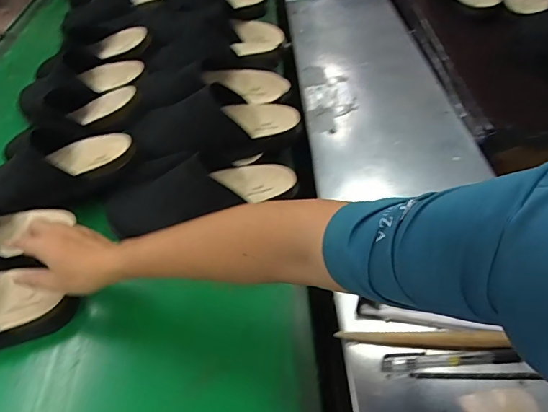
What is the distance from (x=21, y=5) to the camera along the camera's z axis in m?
1.371

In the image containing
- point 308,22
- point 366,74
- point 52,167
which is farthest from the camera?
point 308,22

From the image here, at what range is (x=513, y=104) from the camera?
0.643m

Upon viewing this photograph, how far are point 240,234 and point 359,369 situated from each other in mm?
196

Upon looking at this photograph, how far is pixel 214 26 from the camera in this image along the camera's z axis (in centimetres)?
78.1

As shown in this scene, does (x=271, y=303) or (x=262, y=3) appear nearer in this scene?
(x=271, y=303)

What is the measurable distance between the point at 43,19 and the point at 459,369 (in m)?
1.299

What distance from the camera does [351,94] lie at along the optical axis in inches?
30.02

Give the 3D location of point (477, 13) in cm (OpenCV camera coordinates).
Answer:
(39.6, -37.5, 82.2)

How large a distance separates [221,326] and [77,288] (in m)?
0.167

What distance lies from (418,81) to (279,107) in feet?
0.896

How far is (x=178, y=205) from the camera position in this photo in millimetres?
557

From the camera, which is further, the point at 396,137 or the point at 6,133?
the point at 6,133

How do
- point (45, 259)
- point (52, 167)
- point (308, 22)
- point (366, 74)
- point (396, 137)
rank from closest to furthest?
point (45, 259)
point (52, 167)
point (396, 137)
point (366, 74)
point (308, 22)

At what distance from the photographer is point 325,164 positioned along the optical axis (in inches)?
25.83

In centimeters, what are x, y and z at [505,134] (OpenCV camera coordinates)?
(33.8, -10.3, 60.8)

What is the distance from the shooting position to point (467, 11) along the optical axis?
0.826 meters

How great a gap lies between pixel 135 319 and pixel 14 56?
0.838 metres

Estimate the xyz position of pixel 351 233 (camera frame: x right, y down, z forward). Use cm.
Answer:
(5.7, 2.1, 30.7)

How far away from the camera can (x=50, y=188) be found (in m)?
0.578

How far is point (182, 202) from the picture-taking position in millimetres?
554

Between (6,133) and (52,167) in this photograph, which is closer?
(52,167)

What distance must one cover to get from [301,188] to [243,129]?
12.9cm
